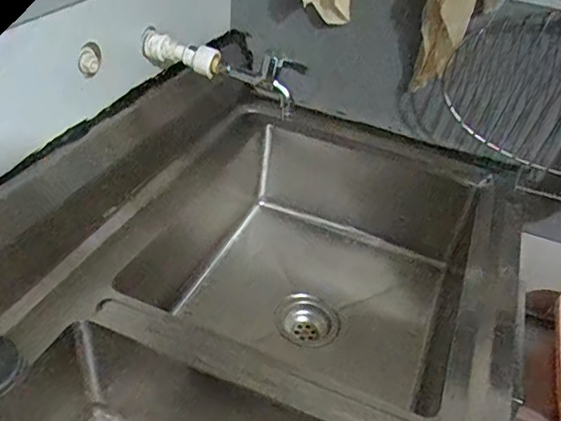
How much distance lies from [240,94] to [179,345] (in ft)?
1.995

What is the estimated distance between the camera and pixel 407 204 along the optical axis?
1.165 m

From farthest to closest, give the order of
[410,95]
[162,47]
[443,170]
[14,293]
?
[443,170]
[410,95]
[162,47]
[14,293]

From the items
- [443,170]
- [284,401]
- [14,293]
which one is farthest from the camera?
[443,170]

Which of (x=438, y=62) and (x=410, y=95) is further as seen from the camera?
(x=410, y=95)

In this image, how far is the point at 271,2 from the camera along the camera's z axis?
105.5 cm

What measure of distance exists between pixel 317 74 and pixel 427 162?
0.300 meters

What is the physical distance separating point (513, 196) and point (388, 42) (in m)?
0.365

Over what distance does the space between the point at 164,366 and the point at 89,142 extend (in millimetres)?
332

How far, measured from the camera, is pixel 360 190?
3.788ft

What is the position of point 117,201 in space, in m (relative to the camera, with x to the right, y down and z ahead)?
(-0.241, -0.014, 0.796)

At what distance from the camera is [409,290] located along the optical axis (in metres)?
1.066

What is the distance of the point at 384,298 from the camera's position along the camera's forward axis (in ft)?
3.154

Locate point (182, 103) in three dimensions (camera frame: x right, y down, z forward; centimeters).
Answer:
(-17.9, -19.5, 98.5)

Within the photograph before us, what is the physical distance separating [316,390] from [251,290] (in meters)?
0.556

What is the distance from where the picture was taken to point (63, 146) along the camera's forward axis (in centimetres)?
70.5

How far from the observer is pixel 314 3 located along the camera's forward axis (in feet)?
3.142

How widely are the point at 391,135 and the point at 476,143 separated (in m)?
0.192

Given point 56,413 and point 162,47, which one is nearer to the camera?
point 56,413

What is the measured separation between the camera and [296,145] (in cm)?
113.1

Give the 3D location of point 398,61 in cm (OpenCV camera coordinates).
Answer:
(19.2, -24.2, 87.4)

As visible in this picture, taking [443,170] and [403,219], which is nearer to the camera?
[443,170]

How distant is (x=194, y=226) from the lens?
117.4cm
